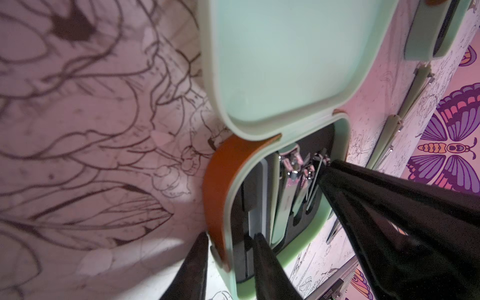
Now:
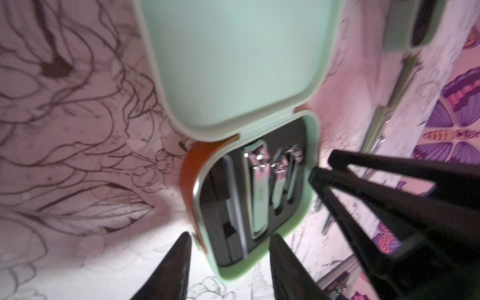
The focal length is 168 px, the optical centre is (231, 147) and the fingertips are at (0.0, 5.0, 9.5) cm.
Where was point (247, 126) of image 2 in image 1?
[289, 126]
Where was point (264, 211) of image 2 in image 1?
[285, 221]
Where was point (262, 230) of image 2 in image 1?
[278, 242]
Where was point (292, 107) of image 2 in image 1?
[332, 108]
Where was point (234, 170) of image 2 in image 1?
[267, 174]
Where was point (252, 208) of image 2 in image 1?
[275, 218]
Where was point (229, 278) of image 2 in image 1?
[243, 296]
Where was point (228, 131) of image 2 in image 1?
[270, 130]
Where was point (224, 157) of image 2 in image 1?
[262, 159]
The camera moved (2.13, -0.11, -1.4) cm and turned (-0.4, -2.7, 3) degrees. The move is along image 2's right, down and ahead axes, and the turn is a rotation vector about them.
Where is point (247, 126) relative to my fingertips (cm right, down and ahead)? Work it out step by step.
Same point in image 1: (289, 126)
Lens distortion: small
With the camera's turn undone = (289, 126) rotated by (0.4, 2.7, -3) degrees = (297, 121)
Parallax in x = 297 - 247 = 50 px
Pixels from centre = 297 - 231 = 66 px
Depth = (focal length × move right - pixels from centre × move ahead) / parallax = (168 × 2.13 - 66 × (-1.4)) / 50 = (357.84 - (-92.4)) / 50 = 450.24 / 50 = 9.0 cm
Right of the camera = (x - centre x) × depth / focal length = (247 - 231) × 9.0 / 168 = 0.9 cm
Down from the camera = (y - centre y) × depth / focal length = (126 - 147) × 9.0 / 168 = -1.1 cm
Offset = (right, down, depth) - fingertips = (0.9, -1.1, 9.0) - (0.0, 5.0, 9.5) = (0.9, -6.1, -0.5) cm
Between the fingers? no
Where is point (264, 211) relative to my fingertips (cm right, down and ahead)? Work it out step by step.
Same point in image 1: (285, 221)
Lens distortion: small
With the camera's turn undone = (285, 221) rotated by (0.4, 2.7, -3) degrees = (298, 218)
Parallax in x = 298 - 264 = 34 px
Pixels from centre = 298 - 231 = 67 px
Depth = (focal length × move right - pixels from centre × move ahead) / parallax = (168 × 2.13 - 67 × (-1.4)) / 34 = (357.84 - (-93.8)) / 34 = 451.64 / 34 = 13.3 cm
Right of the camera ≈ 2.6 cm
Down from the camera ≈ 4.8 cm
Offset = (right, down, depth) - fingertips = (2.6, 4.8, 13.3) - (0.0, 5.0, 9.5) = (2.6, -0.2, 3.8) cm
Between the fingers? no
